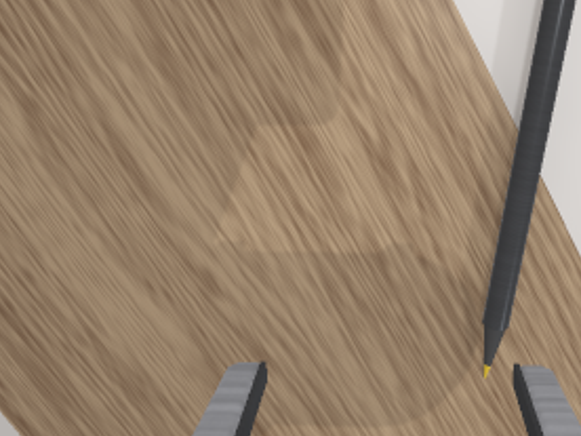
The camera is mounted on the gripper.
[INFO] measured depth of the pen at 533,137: 17.8 centimeters
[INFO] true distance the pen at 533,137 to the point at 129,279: 14.7 centimeters
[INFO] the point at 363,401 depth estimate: 23.2 centimeters
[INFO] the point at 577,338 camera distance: 20.8 centimeters
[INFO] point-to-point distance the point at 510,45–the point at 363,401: 13.8 centimeters
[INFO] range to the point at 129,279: 23.1 centimeters
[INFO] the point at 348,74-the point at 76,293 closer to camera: the point at 348,74
